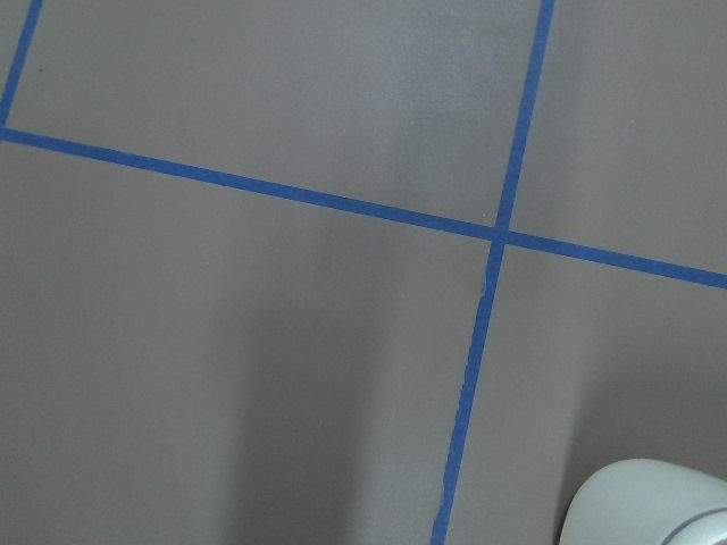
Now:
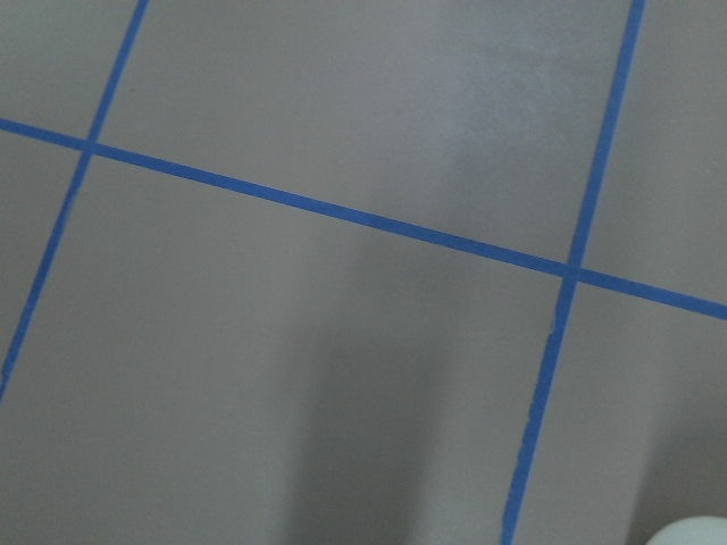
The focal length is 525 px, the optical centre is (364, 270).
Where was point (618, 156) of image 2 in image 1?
[540, 118]
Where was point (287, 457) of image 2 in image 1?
[230, 437]
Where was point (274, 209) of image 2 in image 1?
[200, 188]
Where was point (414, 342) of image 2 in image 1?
[349, 314]
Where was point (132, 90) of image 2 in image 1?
[40, 69]
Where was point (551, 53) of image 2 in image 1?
[471, 17]
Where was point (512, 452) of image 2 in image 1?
[450, 414]
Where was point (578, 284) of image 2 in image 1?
[507, 246]
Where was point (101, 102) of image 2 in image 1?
[7, 83]
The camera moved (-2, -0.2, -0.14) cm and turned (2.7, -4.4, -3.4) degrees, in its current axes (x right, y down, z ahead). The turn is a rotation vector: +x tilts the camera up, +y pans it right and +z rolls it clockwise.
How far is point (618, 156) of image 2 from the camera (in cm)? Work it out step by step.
In image 1: (540, 118)
Lens distortion: small
Without the rotation = (540, 118) rotated by (-2.7, 4.4, 3.4) degrees = (592, 152)
Parallax in x = 592 - 618 = -26 px
Pixels from centre = 592 - 364 = 228 px
Depth = (focal length * move right - pixels from centre * move ahead) / parallax = (525 * (-2) - 228 * (-0.14)) / (-26) = (-1050 - (-31.92)) / (-26) = -1018.08 / (-26) = 39.2 cm
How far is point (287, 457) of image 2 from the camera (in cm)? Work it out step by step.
In image 1: (230, 437)
Lens distortion: small
Without the rotation = (230, 437) rotated by (-2.7, 4.4, 3.4) degrees = (260, 454)
Parallax in x = 260 - 287 = -27 px
Pixels from centre = 260 - 364 = -104 px
Depth = (focal length * move right - pixels from centre * move ahead) / parallax = (525 * (-2) - (-104) * (-0.14)) / (-27) = (-1050 - 14.56) / (-27) = -1064.56 / (-27) = 39.4 cm
